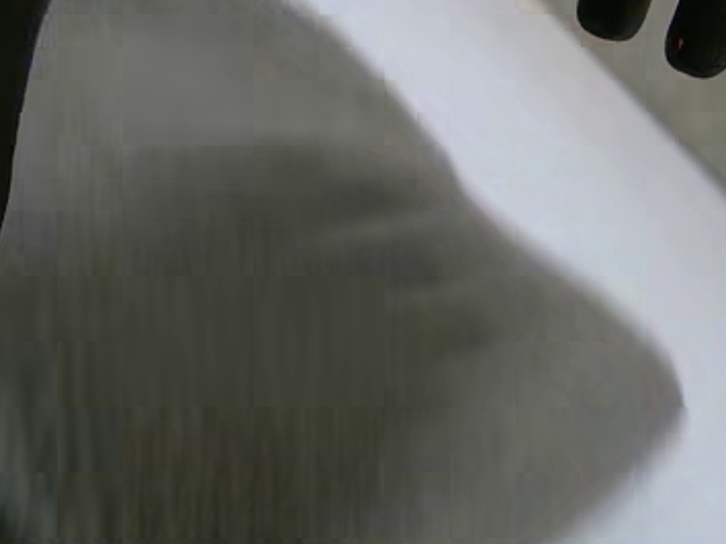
- Checking: how far is the surface at 651,117 from the surface at 620,142?
- 0.079 m
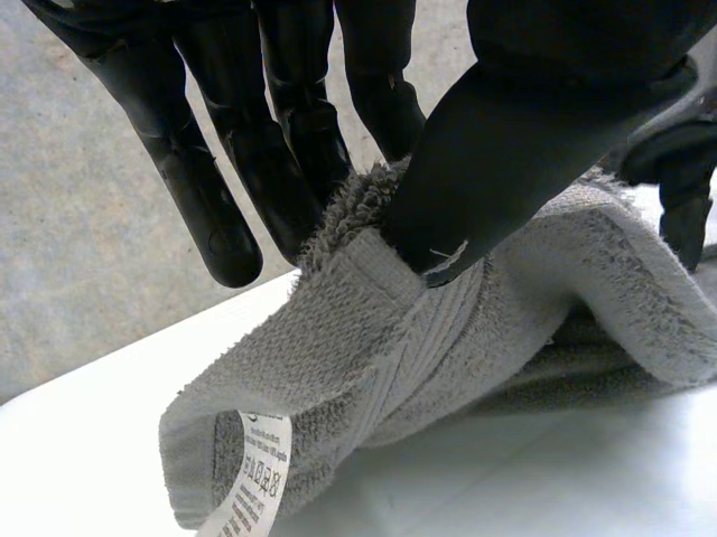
- Checking: how far is the surface at 660,426 from the surface at 64,134?
- 0.737 m
